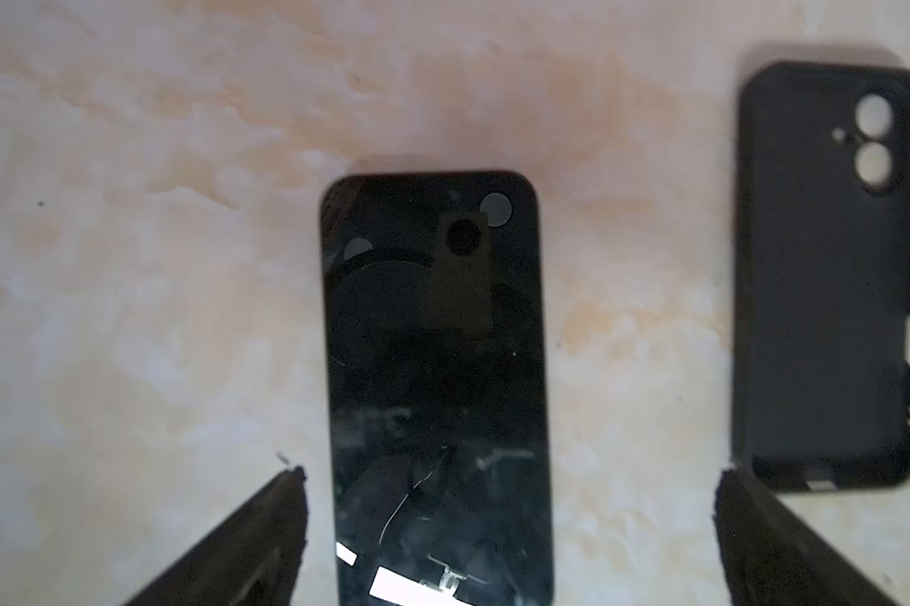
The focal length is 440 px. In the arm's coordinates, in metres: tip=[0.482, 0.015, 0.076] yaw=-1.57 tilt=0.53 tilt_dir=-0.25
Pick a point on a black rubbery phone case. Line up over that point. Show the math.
Black rubbery phone case: pixel (833, 239)
Going straight down, the gripper lands at: (481, 413)
Gap right in the image ≈ 0.138 m
Gap up in the image ≈ 0.057 m
Image right, in the arm's axes = (cos(yaw), sin(yaw)) = (cos(-1.57), sin(-1.57)) = (0.001, -1.000)
Image up, in the arm's axes = (-sin(yaw), cos(yaw)) = (1.000, 0.001)
Move = gap right * image right + gap up * image up = 0.138 * (0.001, -1.000) + 0.057 * (1.000, 0.001) = (0.057, -0.138) m
Target = tip + move = (0.482, 0.015) + (0.057, -0.138) = (0.539, -0.123) m
Distance to move = sqrt(0.057^2 + (-0.138)^2) = 0.149 m
Lined up to begin with (within 0.02 m)? 0.149 >= 0.02, so no
